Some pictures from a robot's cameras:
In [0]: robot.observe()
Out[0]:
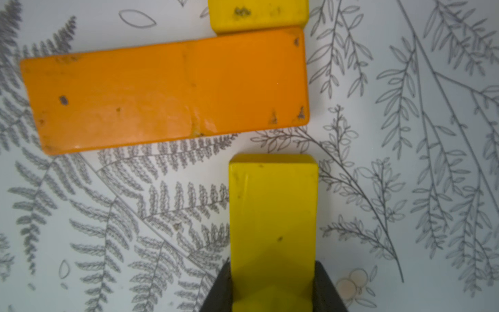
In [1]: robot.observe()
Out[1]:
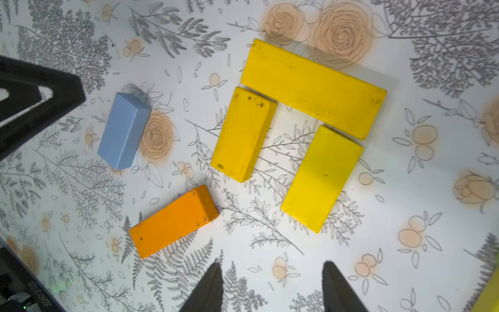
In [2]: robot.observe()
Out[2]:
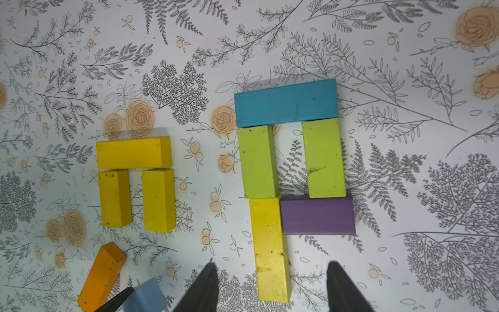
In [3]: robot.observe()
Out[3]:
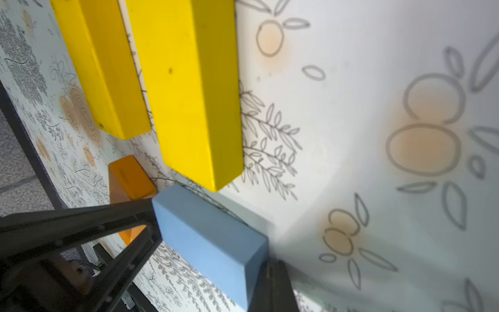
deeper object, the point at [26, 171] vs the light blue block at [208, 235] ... point at [26, 171]
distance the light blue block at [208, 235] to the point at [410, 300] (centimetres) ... 7
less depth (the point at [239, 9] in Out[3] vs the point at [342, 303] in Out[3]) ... point at [239, 9] in Out[3]
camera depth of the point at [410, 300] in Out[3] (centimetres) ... 6
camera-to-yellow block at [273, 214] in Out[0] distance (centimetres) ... 8
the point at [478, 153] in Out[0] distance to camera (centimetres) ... 8
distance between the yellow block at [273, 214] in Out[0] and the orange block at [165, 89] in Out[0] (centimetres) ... 5
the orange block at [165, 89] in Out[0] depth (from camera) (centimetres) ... 7
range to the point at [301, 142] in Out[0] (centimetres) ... 9
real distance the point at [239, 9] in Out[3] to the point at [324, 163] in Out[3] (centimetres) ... 4
